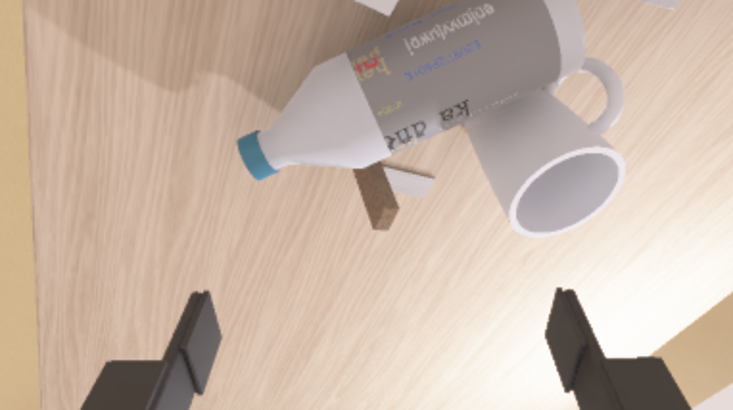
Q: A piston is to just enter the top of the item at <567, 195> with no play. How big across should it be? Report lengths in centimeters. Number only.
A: 7.2
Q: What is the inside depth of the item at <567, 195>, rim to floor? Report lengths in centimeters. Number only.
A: 9.3
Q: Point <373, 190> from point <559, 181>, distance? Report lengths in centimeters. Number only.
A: 14.5
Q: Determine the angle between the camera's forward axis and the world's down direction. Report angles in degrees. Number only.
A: 47
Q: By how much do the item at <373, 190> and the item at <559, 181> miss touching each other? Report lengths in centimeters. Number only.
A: 6.8
